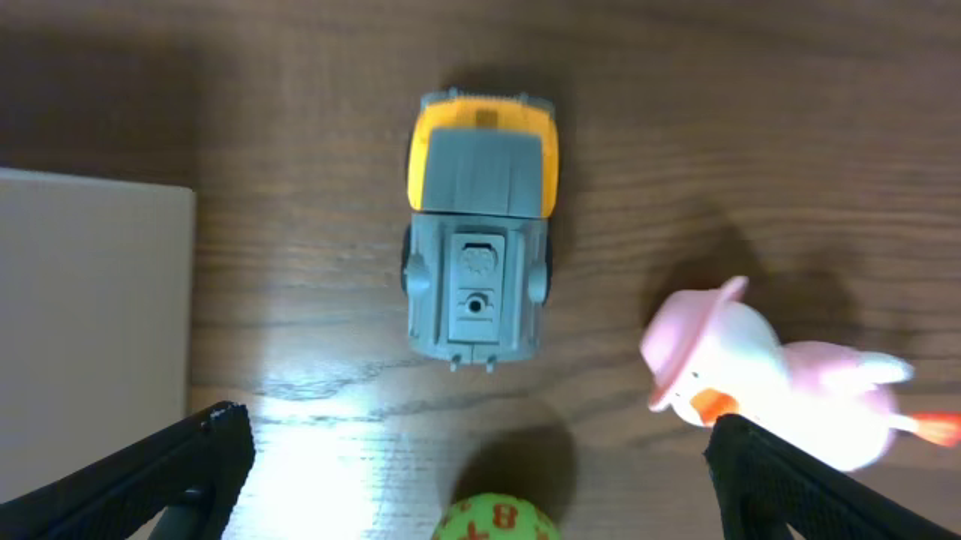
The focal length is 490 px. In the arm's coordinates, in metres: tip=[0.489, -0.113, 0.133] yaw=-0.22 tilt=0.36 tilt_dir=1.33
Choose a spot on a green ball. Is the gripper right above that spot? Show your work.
Green ball: pixel (491, 516)
Going straight down, the gripper lands at: (474, 353)
Error right in the image ~ 0.007 m
Error up in the image ~ -0.077 m
Image right, in the arm's axes = (cos(yaw), sin(yaw)) = (cos(-0.22), sin(-0.22)) = (0.976, -0.218)
Image up, in the arm's axes = (-sin(yaw), cos(yaw)) = (0.218, 0.976)
Move = error right * image right + error up * image up = 0.007 * (0.976, -0.218) + (-0.077) * (0.218, 0.976) = (-0.010, -0.077) m
Goal = tip + move = (0.489, -0.113) + (-0.010, -0.077) = (0.479, -0.190) m
Distance to move = sqrt((-0.010)**2 + (-0.077)**2) = 0.078 m
Lined up (within 0.02 m)? 0.078 >= 0.02, so no
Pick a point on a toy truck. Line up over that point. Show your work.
Toy truck: pixel (482, 165)
Going straight down, the gripper lands at: (474, 353)
Error right in the image ~ 0.002 m
Error up in the image ~ 0.064 m
Image right, in the arm's axes = (cos(yaw), sin(yaw)) = (cos(-0.22), sin(-0.22)) = (0.976, -0.218)
Image up, in the arm's axes = (-sin(yaw), cos(yaw)) = (0.218, 0.976)
Move = error right * image right + error up * image up = 0.002 * (0.976, -0.218) + 0.064 * (0.218, 0.976) = (0.016, 0.062) m
Goal = tip + move = (0.489, -0.113) + (0.016, 0.062) = (0.505, -0.051) m
Distance to move = sqrt(0.016**2 + 0.062**2) = 0.064 m
Lined up already (within 0.02 m)? 0.064 >= 0.02, so no
